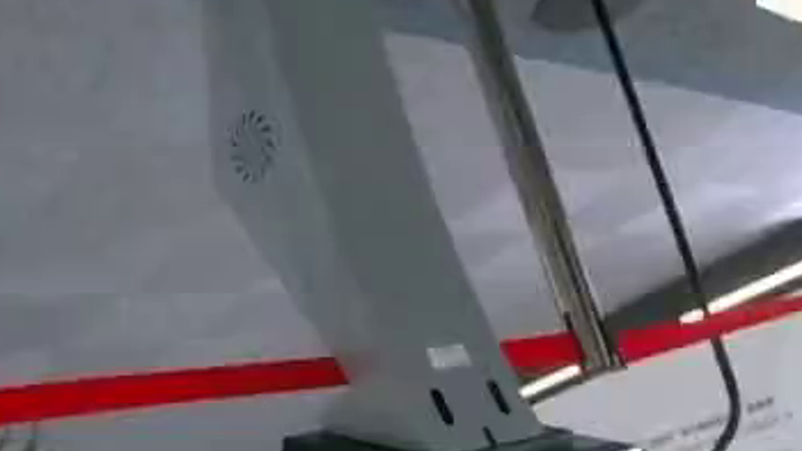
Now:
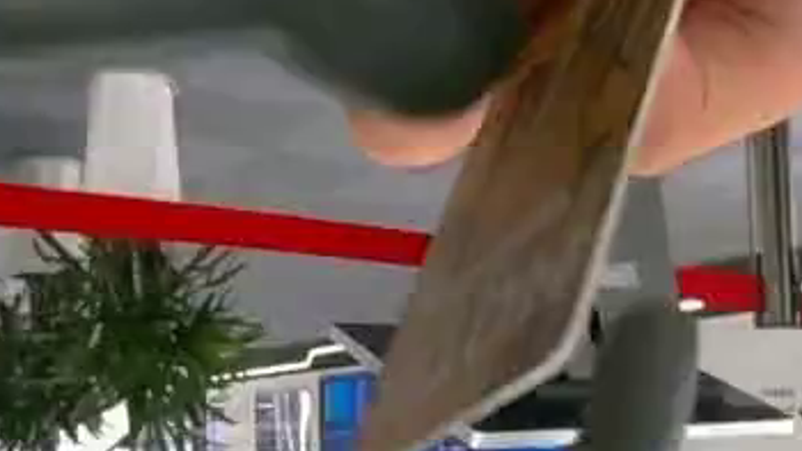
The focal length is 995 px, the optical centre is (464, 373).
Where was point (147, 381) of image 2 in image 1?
out of view
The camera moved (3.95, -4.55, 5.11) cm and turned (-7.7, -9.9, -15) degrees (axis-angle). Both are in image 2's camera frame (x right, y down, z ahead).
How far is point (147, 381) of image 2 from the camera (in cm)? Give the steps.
Same point in image 1: out of view, so can't triangulate
Depth ≈ 290.8 cm
